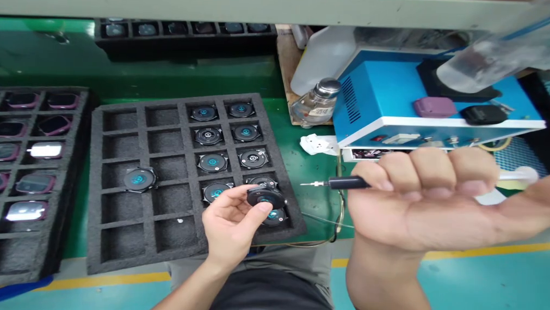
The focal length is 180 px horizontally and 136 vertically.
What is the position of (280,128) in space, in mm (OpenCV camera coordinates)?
(10, -73, 397)

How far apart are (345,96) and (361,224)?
0.293 meters

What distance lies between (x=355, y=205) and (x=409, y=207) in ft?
0.131

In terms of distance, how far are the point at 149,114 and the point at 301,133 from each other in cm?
31.3

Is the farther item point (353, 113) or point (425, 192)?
point (353, 113)

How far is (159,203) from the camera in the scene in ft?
0.833

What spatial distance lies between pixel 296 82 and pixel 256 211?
342 millimetres

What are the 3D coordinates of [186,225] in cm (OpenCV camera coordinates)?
(-14.1, 14.9, 24.9)

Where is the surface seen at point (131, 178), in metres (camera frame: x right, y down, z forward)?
(-0.223, 0.048, 0.240)

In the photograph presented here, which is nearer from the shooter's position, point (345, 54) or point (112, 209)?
point (112, 209)

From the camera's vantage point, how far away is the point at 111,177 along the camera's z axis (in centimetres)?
25.8

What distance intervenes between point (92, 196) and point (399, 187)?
0.383 metres

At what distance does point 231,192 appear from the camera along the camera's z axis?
214 mm

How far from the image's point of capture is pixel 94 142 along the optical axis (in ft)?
0.860

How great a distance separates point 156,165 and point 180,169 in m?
0.043

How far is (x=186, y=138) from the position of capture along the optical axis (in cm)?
30.0

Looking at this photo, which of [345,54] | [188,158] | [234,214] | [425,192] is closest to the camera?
[425,192]

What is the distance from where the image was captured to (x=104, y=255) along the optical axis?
197 mm

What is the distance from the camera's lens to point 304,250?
459 millimetres

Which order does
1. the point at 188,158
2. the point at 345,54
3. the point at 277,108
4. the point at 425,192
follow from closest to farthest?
1. the point at 425,192
2. the point at 188,158
3. the point at 345,54
4. the point at 277,108

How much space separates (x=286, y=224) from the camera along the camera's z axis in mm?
281

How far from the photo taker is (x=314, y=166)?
36.7cm

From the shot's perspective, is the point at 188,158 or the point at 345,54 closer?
the point at 188,158
